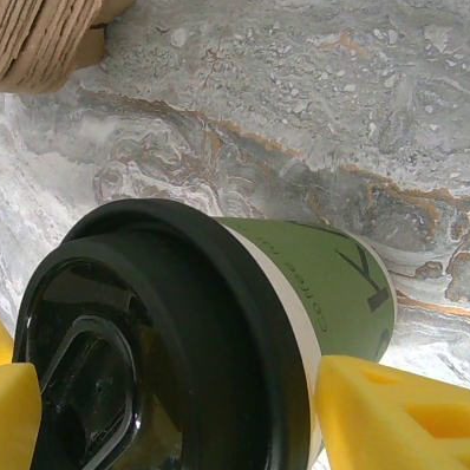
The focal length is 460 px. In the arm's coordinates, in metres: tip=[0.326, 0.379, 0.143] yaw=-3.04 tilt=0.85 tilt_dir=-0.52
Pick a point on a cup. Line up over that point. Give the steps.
Cup: at (312, 289)
Spot straight below the gripper: (176, 380)
Gap right in the image ~ 0.007 m
Gap up in the image ~ 0.012 m
Image right, in the arm's axes = (cos(yaw), sin(yaw)) = (cos(-3.04), sin(-3.04)) = (-0.995, -0.101)
Image up, in the arm's axes = (-sin(yaw), cos(yaw)) = (0.101, -0.995)
Move = gap right * image right + gap up * image up = 0.007 * (-0.995, -0.101) + 0.012 * (0.101, -0.995) = (-0.006, -0.013) m
Target = tip + move = (0.326, 0.379) + (-0.006, -0.013) = (0.320, 0.366) m
Length of the move = sqrt((-0.006)**2 + (-0.013)**2) = 0.014 m
Lined up before moving (within 0.02 m)? 0.014 < 0.02, so yes
